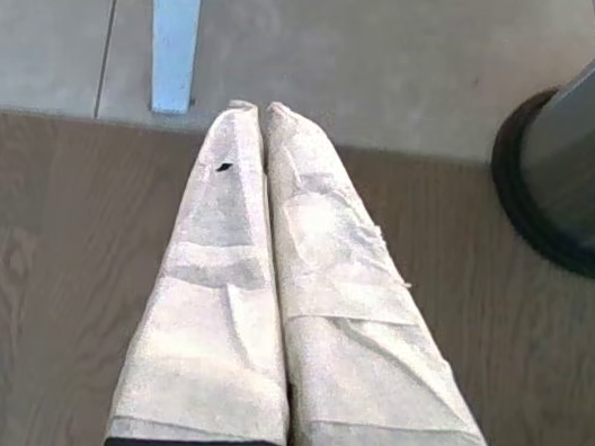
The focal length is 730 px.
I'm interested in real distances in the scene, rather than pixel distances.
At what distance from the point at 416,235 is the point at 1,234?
44.8 cm

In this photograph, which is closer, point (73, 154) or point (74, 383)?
point (74, 383)

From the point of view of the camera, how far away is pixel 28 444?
2.232 ft

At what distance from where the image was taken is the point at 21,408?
0.689m

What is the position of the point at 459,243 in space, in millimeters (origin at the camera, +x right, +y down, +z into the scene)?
(173, 21, 842)

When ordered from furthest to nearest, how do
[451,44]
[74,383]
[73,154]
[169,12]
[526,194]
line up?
1. [451,44]
2. [526,194]
3. [73,154]
4. [74,383]
5. [169,12]

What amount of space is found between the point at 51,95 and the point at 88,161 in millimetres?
94

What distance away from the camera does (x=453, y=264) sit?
0.833m

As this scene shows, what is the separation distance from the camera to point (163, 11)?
0.641 m

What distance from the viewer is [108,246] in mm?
758

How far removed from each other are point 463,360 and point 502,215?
17.3 cm

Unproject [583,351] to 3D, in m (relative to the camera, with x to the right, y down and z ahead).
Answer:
(0.294, 0.133, 0.830)

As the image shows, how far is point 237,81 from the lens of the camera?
85.4cm

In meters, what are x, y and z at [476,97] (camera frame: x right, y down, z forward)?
(0.210, -0.152, 0.909)

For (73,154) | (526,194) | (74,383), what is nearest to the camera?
(74,383)

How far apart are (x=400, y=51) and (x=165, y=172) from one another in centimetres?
33.1

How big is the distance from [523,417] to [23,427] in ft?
1.632

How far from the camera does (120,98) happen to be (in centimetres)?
81.6

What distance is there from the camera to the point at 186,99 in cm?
79.6

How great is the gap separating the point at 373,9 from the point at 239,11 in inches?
6.68

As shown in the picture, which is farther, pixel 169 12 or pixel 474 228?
pixel 474 228

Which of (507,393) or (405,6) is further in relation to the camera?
(405,6)

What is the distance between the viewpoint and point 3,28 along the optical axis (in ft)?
2.671
